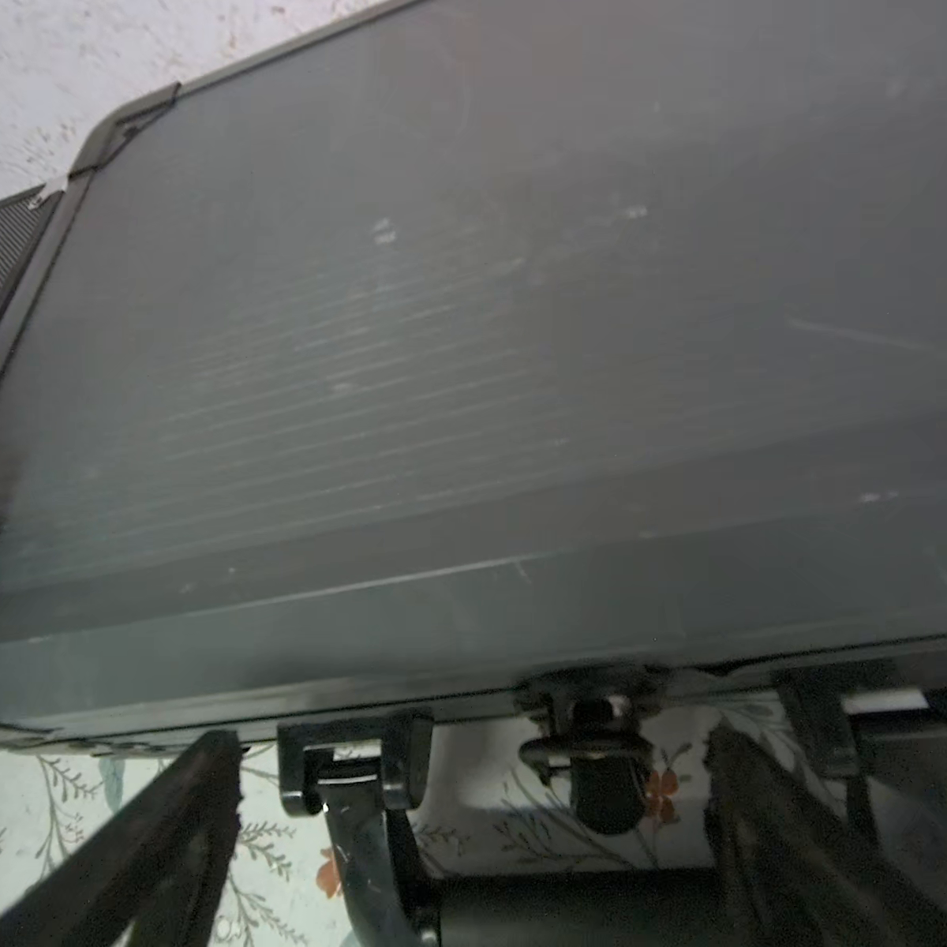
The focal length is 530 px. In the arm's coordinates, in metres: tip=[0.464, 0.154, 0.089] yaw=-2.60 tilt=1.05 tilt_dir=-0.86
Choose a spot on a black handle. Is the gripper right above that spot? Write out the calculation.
Black handle: at (543, 910)
Where the gripper would land: (547, 788)
Error right in the image ≈ 0.001 m
Error up in the image ≈ -0.024 m
Image right, in the arm's axes = (cos(yaw), sin(yaw)) = (cos(-2.60), sin(-2.60)) = (-0.857, -0.516)
Image up, in the arm's axes = (-sin(yaw), cos(yaw)) = (0.516, -0.857)
Move = error right * image right + error up * image up = 0.001 * (-0.857, -0.516) + (-0.024) * (0.516, -0.857) = (-0.013, 0.020) m
Target = tip + move = (0.464, 0.154) + (-0.013, 0.020) = (0.451, 0.174) m
Length of the move = sqrt((-0.013)^2 + 0.020^2) = 0.024 m
Lined up (within 0.02 m)? 0.024 >= 0.02, so no
